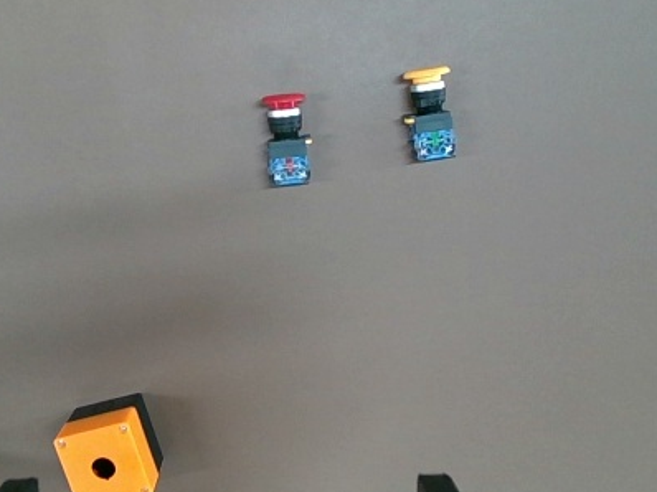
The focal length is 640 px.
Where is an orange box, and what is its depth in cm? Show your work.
Position in the image: (108, 449)
Opposite edges: (63, 465), (157, 441)
Size in pixels = √((157 − 63)² + (465 − 441)²) = 97 px
Real size ≈ 8.9 cm
Distance = focal length × real size ÷ size in pixels = 640 × 8.9 ÷ 97 = 58.7 cm
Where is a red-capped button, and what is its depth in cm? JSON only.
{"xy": [284, 99], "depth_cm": 53.8}
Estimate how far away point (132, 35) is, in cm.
55.2
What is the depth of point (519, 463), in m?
0.638
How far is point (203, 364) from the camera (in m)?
0.619
